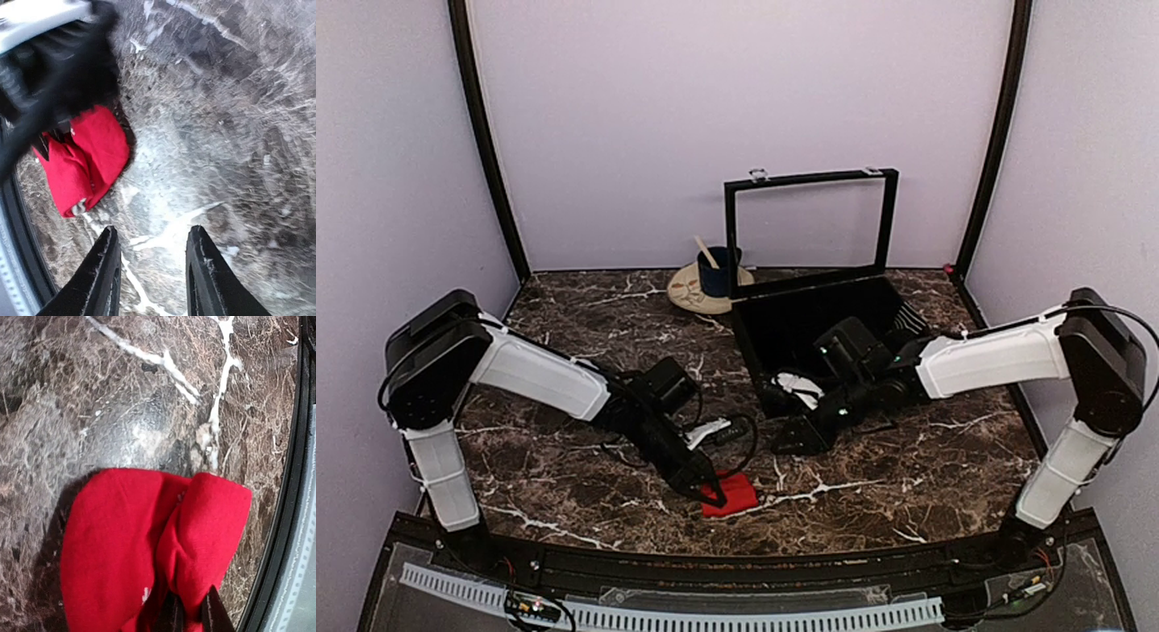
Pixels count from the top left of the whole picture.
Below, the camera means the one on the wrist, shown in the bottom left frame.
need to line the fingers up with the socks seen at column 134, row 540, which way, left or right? left
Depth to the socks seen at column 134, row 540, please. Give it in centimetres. 7.7
